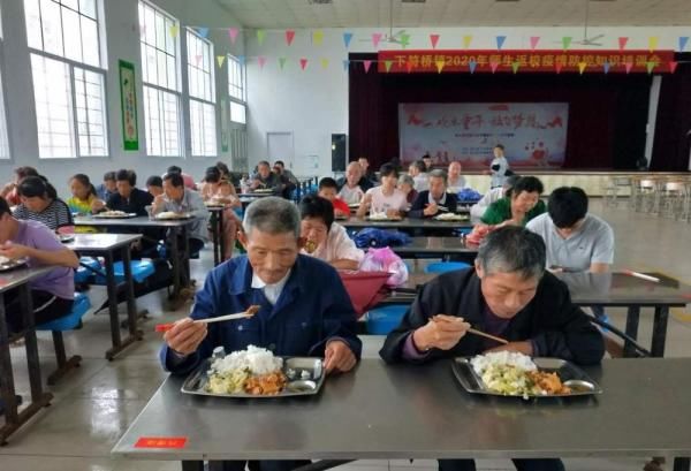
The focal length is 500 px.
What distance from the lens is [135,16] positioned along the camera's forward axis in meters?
7.82

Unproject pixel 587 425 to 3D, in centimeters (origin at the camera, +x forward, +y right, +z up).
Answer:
(112, 54, -42)

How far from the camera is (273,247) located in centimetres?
145

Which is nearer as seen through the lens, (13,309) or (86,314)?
(13,309)

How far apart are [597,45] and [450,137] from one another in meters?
4.43

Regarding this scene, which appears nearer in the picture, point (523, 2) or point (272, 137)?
point (523, 2)

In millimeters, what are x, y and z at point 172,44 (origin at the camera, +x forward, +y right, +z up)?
(9430, -3249, 3584)

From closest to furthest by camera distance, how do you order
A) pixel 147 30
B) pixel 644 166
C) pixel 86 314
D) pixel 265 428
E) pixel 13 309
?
1. pixel 265 428
2. pixel 13 309
3. pixel 86 314
4. pixel 147 30
5. pixel 644 166

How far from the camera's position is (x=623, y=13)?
1194 cm

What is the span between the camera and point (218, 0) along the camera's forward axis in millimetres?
11258

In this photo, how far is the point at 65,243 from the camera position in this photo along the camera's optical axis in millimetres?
3361

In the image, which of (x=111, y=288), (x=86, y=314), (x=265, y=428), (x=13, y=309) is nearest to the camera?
(x=265, y=428)

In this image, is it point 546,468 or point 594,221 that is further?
point 594,221

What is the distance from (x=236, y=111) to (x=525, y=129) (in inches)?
331

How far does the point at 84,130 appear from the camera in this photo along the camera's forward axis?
22.1ft

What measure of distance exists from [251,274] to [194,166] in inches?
373

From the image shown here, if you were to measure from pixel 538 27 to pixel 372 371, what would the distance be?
14177mm

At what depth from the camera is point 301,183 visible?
40.2ft

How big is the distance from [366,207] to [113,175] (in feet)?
9.54

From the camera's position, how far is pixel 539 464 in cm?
147

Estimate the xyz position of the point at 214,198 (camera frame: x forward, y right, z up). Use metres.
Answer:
(6.37, -1.66, 0.47)

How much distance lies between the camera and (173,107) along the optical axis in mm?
9570

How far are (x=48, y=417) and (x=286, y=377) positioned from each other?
197 cm
